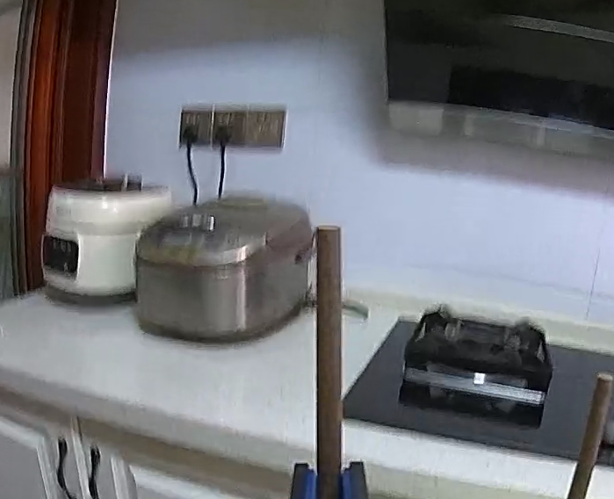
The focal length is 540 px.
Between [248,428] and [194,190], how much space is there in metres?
0.773

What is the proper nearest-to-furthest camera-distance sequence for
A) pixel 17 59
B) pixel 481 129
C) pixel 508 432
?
pixel 508 432, pixel 481 129, pixel 17 59

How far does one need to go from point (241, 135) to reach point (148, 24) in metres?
0.409

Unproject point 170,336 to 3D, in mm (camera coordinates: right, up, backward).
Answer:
(-231, -143, -888)

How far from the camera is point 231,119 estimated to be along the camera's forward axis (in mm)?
1203

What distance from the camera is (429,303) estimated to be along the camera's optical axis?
1085mm

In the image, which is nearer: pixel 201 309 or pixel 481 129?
pixel 201 309

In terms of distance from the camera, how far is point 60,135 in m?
1.280

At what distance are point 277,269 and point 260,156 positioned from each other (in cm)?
38.6

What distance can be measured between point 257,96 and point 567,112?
64.9 centimetres

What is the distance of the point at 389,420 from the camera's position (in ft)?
2.044

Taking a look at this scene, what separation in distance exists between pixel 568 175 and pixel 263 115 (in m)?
0.650

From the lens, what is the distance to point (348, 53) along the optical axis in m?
1.098

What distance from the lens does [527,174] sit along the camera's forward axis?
1010 millimetres

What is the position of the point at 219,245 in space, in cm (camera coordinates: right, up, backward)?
(-13.4, 0.8, -82.8)

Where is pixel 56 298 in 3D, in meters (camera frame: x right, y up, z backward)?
(-0.536, -0.087, -1.074)

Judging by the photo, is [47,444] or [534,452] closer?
[534,452]

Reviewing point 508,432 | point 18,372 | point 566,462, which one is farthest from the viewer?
point 18,372

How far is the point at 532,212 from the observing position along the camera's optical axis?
101.6 centimetres

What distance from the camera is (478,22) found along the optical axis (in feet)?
2.675

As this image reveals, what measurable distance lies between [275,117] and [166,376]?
2.145ft

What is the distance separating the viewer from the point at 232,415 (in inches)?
24.68
